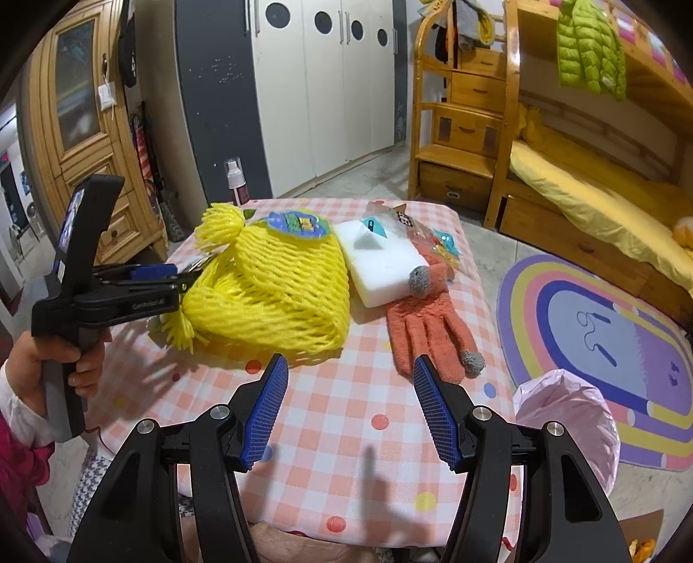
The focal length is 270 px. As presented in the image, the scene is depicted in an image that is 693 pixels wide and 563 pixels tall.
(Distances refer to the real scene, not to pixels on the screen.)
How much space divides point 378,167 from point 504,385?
198.2 centimetres

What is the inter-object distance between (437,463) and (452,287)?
0.19 m

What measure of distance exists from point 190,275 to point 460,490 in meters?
0.28

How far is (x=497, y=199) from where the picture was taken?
1076 millimetres

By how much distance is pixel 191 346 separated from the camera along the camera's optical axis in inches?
8.15

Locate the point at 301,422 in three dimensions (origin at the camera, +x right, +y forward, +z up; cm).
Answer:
(-3.6, 18.0, -9.5)

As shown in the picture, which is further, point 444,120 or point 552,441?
point 444,120

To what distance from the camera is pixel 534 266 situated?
3.175 feet

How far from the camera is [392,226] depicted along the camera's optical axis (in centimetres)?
27.9

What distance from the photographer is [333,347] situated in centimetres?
22.2

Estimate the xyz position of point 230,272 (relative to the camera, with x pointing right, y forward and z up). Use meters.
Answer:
(-0.107, 0.222, 0.020)

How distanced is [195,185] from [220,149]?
0.638ft

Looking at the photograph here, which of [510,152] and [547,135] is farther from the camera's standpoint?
[547,135]

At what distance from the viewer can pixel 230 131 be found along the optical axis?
937 millimetres

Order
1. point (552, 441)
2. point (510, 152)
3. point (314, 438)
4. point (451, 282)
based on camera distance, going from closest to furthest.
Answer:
point (552, 441) < point (314, 438) < point (451, 282) < point (510, 152)

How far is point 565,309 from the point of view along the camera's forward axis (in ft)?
2.57

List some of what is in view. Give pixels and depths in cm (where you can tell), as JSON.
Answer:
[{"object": "checked tablecloth", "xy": [368, 433], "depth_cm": 17.3}, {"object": "pink-lined trash bin", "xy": [571, 416]}]

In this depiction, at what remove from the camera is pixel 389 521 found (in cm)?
12.2
